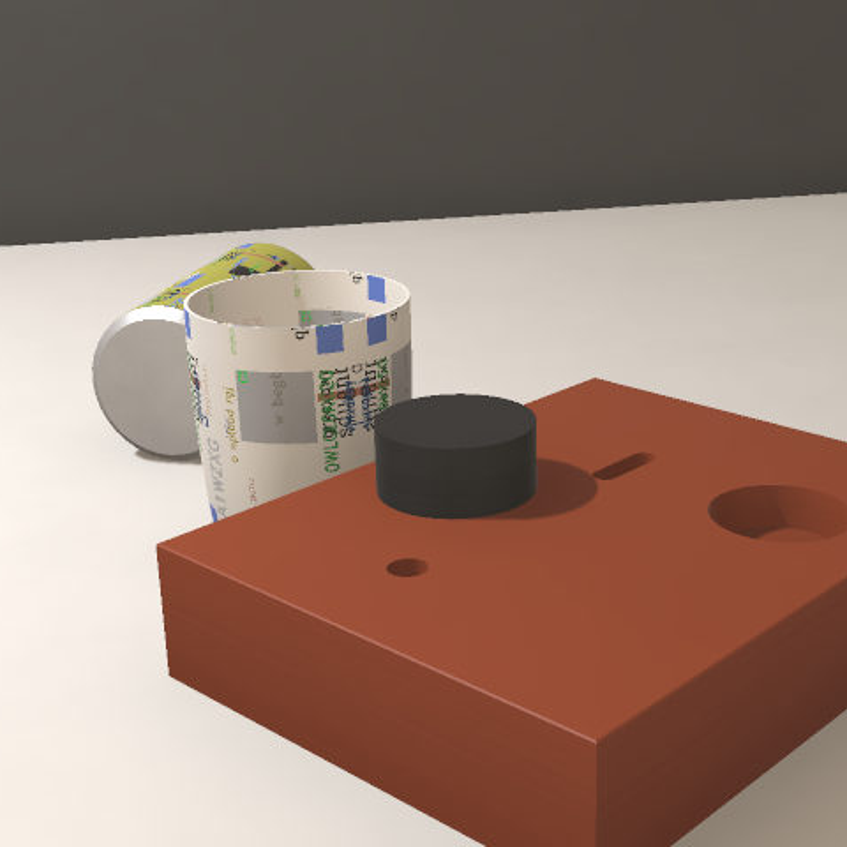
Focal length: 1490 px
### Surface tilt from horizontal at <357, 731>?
approximately 90°

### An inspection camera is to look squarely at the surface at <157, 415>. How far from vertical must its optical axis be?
approximately 90°

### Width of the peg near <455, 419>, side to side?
approximately 5.1 centimeters

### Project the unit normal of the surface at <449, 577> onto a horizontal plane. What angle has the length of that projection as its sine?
approximately 0°

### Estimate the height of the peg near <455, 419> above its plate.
approximately 2.3 centimeters

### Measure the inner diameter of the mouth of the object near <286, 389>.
approximately 7.4 centimeters

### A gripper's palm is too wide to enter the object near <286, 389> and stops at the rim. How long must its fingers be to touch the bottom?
approximately 8.8 centimeters

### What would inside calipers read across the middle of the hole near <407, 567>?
approximately 1.2 centimeters

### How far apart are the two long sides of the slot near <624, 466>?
approximately 0.8 centimeters

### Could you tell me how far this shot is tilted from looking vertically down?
approximately 70°

